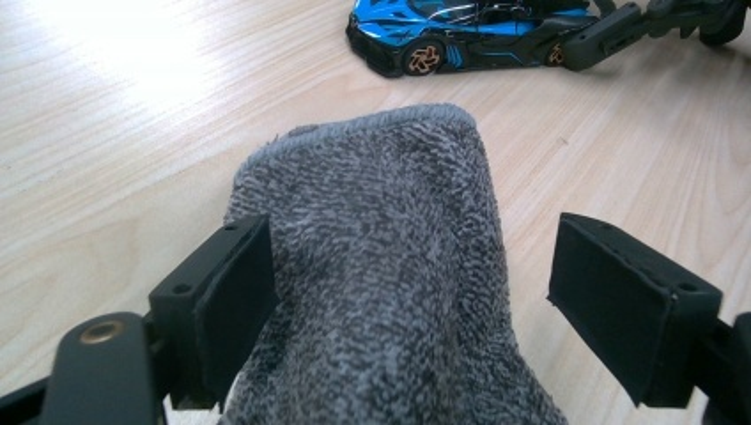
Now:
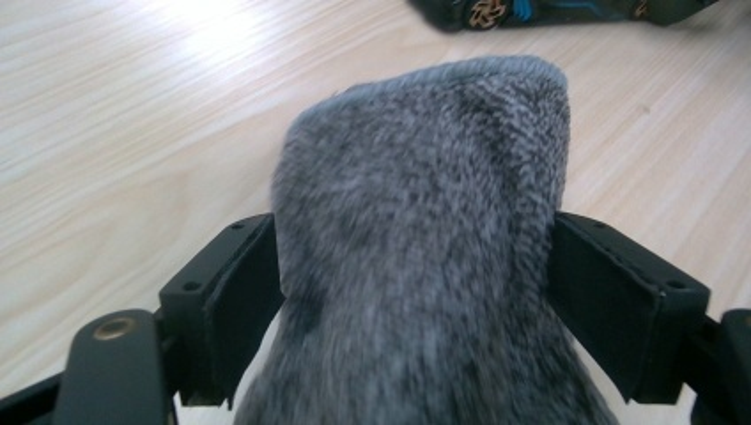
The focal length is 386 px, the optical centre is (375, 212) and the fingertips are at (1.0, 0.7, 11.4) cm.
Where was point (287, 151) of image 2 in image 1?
[239, 192]
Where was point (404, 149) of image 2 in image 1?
[353, 186]
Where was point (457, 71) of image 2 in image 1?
[394, 117]
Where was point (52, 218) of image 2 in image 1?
out of view
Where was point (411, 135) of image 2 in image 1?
[358, 173]
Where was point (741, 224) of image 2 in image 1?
[648, 236]
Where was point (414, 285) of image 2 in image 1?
[372, 304]
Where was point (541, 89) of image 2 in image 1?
[462, 129]
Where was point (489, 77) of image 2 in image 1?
[422, 121]
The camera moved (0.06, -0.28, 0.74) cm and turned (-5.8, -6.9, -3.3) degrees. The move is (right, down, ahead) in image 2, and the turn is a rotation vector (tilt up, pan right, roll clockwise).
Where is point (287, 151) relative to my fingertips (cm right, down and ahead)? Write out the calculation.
Same point in image 1: (239, 192)
Lens distortion: small
With the camera's turn undone = (239, 192) rotated by (5.8, 6.9, 3.3) degrees = (291, 147)
Parallax in x = 291 - 287 = 4 px, too small to triangulate
Depth by eye ≈ 10.0 cm
Right of the camera = (x - centre x) * depth / focal length = (287 - 375) * 10.0 / 386 = -2.3 cm
Down from the camera = (y - centre y) * depth / focal length = (151 - 212) * 10.0 / 386 = -1.6 cm
Offset = (right, down, depth) - fingertips = (-2.3, -1.6, 10.0) - (1.0, 0.7, 11.4) = (-3.3, -2.3, -1.4) cm
Between the fingers? no
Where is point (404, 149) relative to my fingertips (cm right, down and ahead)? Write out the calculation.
Same point in image 1: (353, 186)
Lens distortion: small
With the camera's turn undone = (353, 186) rotated by (5.8, 6.9, 3.3) degrees = (402, 146)
Parallax in y = 146 - 149 = -3 px, too small to triangulate
Depth by eye ≈ 9.8 cm
Right of the camera = (x - centre x) * depth / focal length = (404 - 375) * 9.8 / 386 = 0.7 cm
Down from the camera = (y - centre y) * depth / focal length = (149 - 212) * 9.8 / 386 = -1.6 cm
Offset = (right, down, depth) - fingertips = (0.7, -1.6, 9.8) - (1.0, 0.7, 11.4) = (-0.3, -2.3, -1.6) cm
Between the fingers? no
